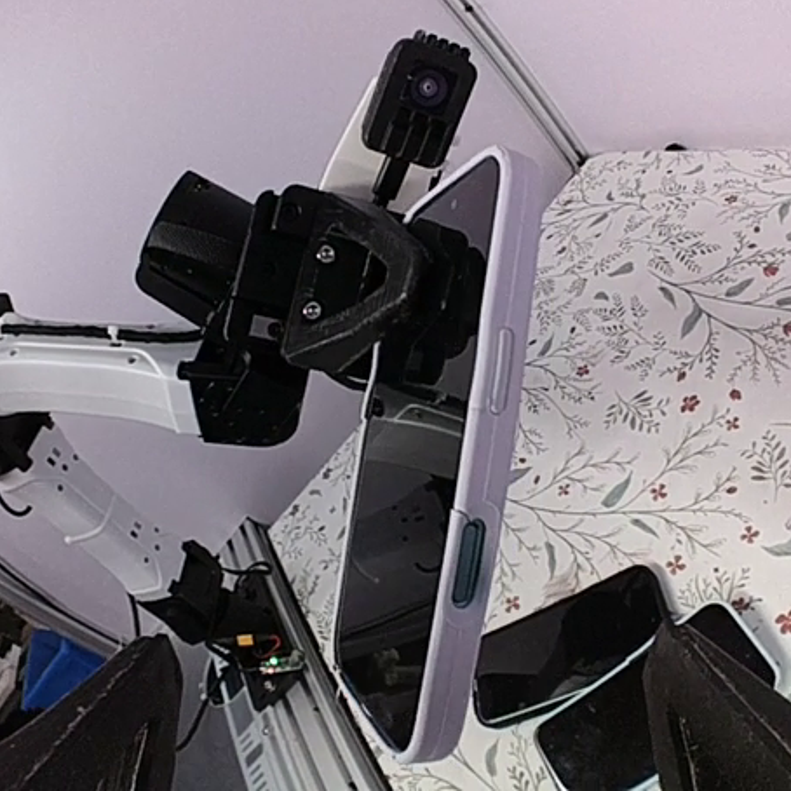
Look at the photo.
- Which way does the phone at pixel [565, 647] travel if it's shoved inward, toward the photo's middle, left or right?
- left
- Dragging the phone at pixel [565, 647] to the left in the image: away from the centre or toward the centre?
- toward the centre
